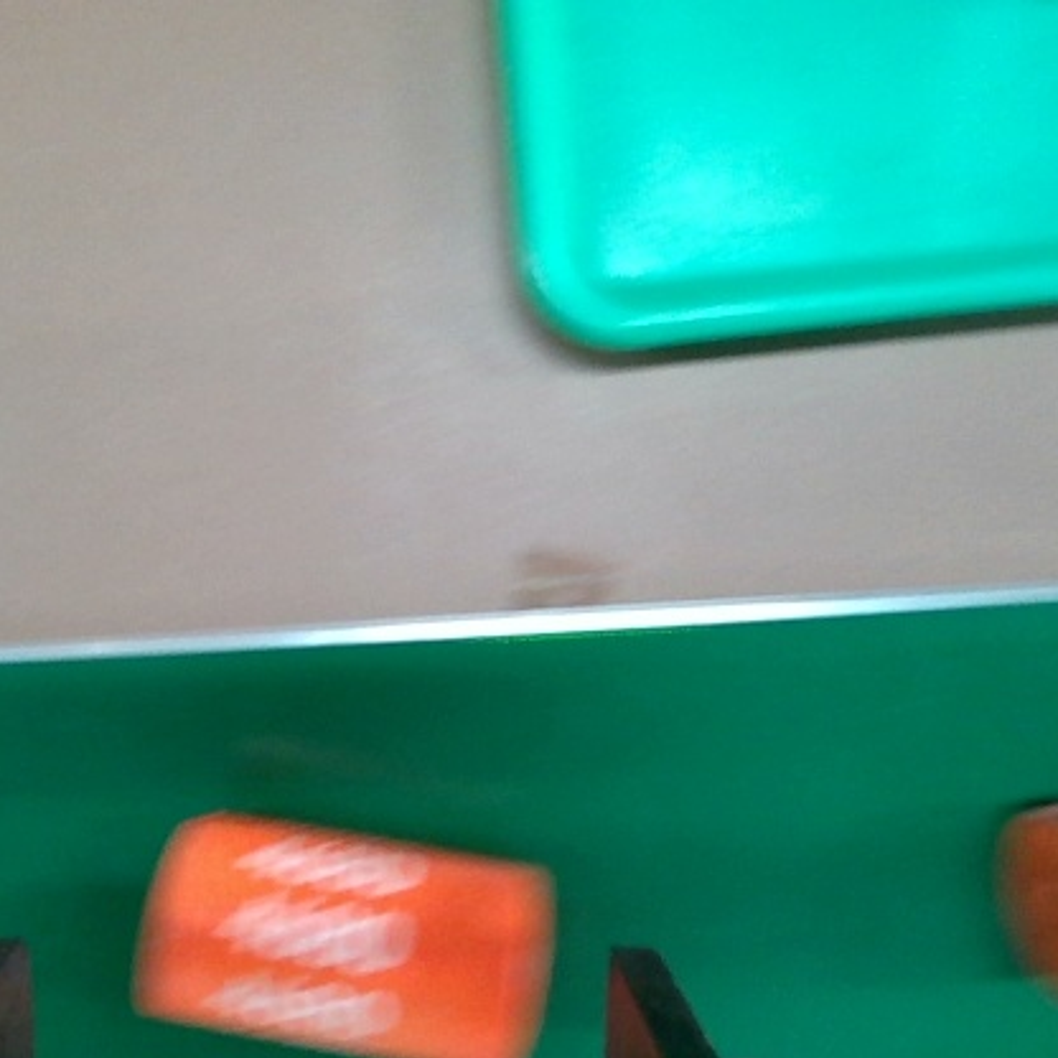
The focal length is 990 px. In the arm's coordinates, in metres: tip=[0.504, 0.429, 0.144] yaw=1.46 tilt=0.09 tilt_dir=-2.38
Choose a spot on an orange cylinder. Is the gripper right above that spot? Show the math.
Orange cylinder: at (344, 944)
Spot straight below the gripper: (353, 883)
Error right in the image ≈ -0.001 m
Error up in the image ≈ -0.010 m
Image right, in the arm's axes = (cos(yaw), sin(yaw)) = (cos(1.46), sin(1.46)) = (0.111, 0.994)
Image up, in the arm's axes = (-sin(yaw), cos(yaw)) = (-0.994, 0.111)
Move = error right × image right + error up × image up = -0.001 × (0.111, 0.994) + (-0.010) × (-0.994, 0.111) = (0.010, -0.002) m
New position = tip + move = (0.504, 0.429) + (0.010, -0.002) = (0.514, 0.427) m
Distance to move = √(0.010² + (-0.002)²) = 0.010 m
Lined up (within 0.02 m)? 0.010 < 0.02, so yes
